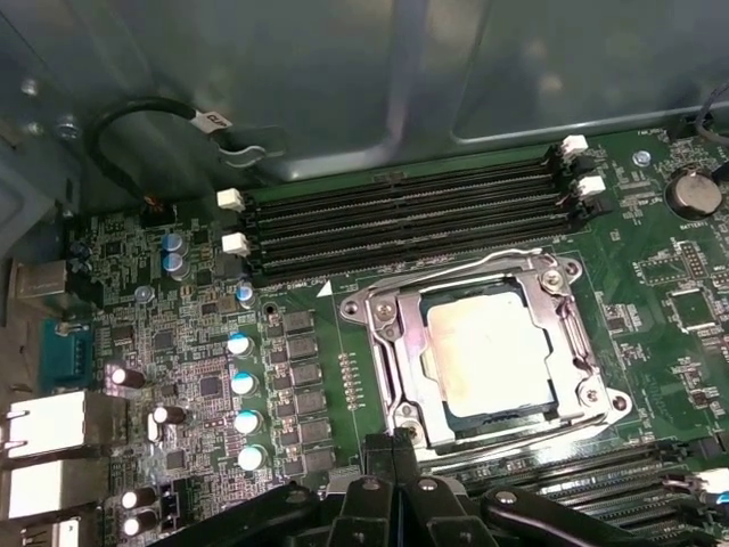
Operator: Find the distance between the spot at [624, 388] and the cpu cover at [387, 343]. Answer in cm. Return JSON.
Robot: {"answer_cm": 9.4}
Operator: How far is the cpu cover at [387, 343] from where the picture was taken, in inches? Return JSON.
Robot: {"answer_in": 6.8}
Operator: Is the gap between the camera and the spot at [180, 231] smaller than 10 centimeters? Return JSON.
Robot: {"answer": false}
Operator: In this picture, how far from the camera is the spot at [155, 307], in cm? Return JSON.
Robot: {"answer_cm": 18.2}
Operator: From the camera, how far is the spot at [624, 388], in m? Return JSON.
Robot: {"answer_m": 0.174}
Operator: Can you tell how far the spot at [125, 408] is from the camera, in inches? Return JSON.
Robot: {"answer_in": 6.6}
